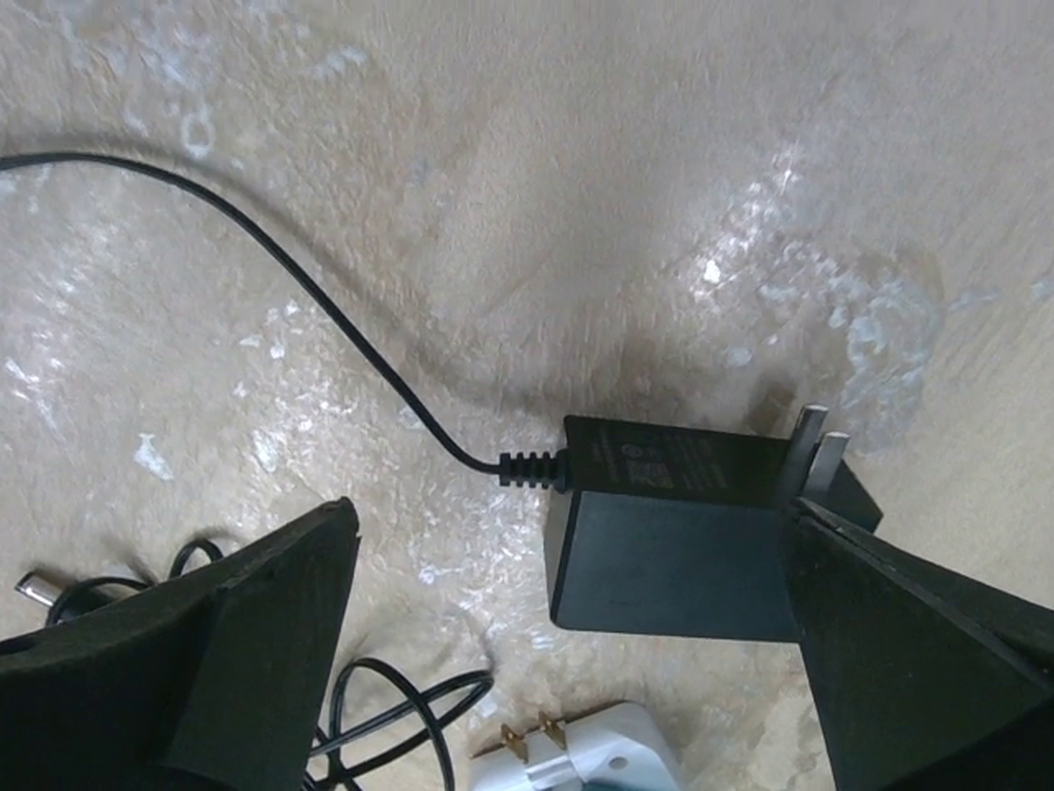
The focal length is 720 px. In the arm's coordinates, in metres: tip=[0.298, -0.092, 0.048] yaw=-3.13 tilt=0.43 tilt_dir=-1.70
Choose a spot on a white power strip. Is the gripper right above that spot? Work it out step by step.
White power strip: pixel (605, 750)
Going straight down, the gripper lands at: (564, 515)
Offset right in the image ≈ 0.014 m
Offset up in the image ≈ -0.099 m
Image right, in the arm's axes = (cos(yaw), sin(yaw)) = (cos(-3.13), sin(-3.13)) = (-1.000, -0.012)
Image up, in the arm's axes = (-sin(yaw), cos(yaw)) = (0.012, -1.000)
Move = offset right × image right + offset up × image up = 0.014 × (-1.000, -0.012) + (-0.099) × (0.012, -1.000) = (-0.015, 0.099) m
New position = tip + move = (0.298, -0.092) + (-0.015, 0.099) = (0.283, 0.007) m
Length of the move = √((-0.015)² + 0.099²) = 0.100 m
Lined up (within 0.02 m)? 0.100 ≥ 0.02, so no
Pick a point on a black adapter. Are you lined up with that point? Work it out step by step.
Black adapter: pixel (667, 519)
Going straight down, the gripper lands at: (564, 515)
Offset right in the image ≈ 0.023 m
Offset up in the image ≈ -0.001 m
Image right, in the arm's axes = (cos(yaw), sin(yaw)) = (cos(-3.13), sin(-3.13)) = (-1.000, -0.012)
Image up, in the arm's axes = (-sin(yaw), cos(yaw)) = (0.012, -1.000)
Move = offset right × image right + offset up × image up = 0.023 × (-1.000, -0.012) + (-0.001) × (0.012, -1.000) = (-0.023, 0.001) m
New position = tip + move = (0.298, -0.092) + (-0.023, 0.001) = (0.275, -0.091) m
Length of the move = √((-0.023)² + 0.001²) = 0.023 m
Lined up (within 0.02 m)? 0.023 ≥ 0.02, so no
